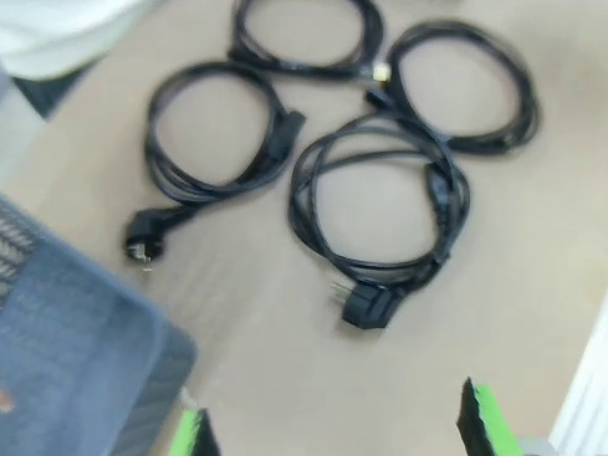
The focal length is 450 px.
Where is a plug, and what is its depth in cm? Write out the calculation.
Pixel: (368, 306)
Edges: (361, 328), (370, 284)
Size in the image = √((370 − 361)² + (328 − 284)²) = 45 px
True size ≈ 3.5 cm
Distance = focal length × true size / size in the image = 450 × 3.5 / 45 = 35.0 cm
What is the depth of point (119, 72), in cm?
40.1
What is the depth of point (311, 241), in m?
0.379
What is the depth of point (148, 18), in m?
0.417
